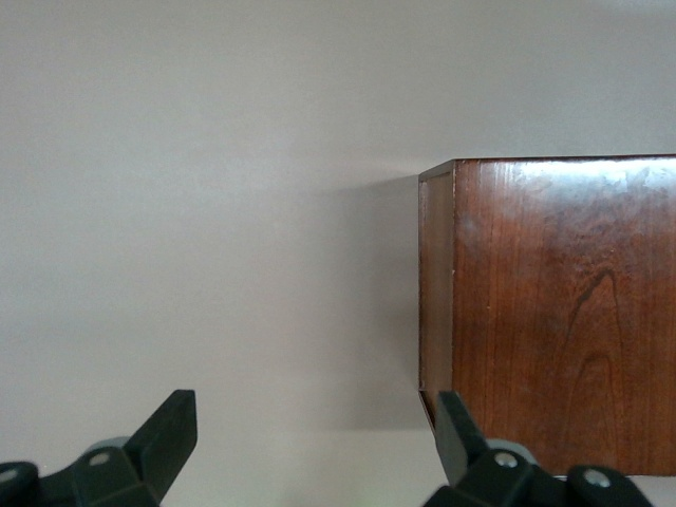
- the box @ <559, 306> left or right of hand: right
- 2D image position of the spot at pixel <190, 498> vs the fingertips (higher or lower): lower
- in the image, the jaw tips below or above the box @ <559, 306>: below
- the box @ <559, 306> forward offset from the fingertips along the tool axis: 0.257m
